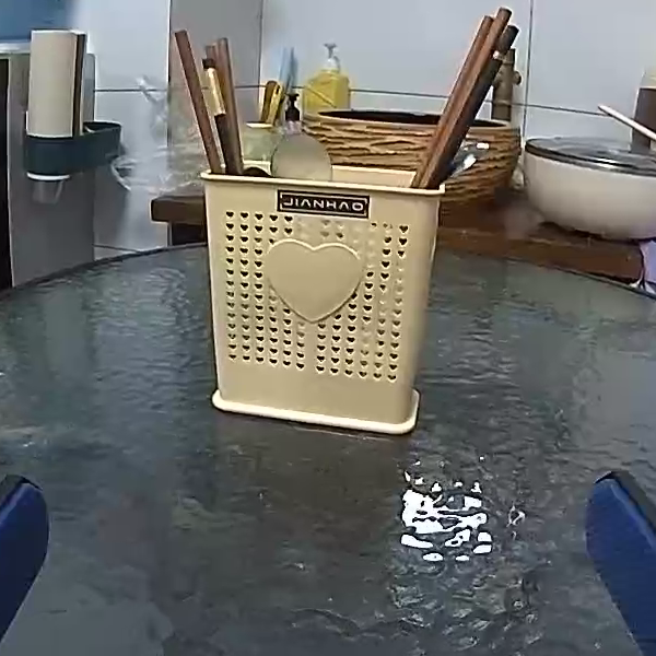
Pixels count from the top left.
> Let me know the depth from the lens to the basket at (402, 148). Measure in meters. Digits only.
0.997
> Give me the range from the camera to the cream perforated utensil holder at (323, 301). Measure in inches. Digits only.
15.8
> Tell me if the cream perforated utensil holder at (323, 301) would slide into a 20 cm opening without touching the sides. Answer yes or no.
yes
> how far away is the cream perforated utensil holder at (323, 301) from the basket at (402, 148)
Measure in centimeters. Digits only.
64.7
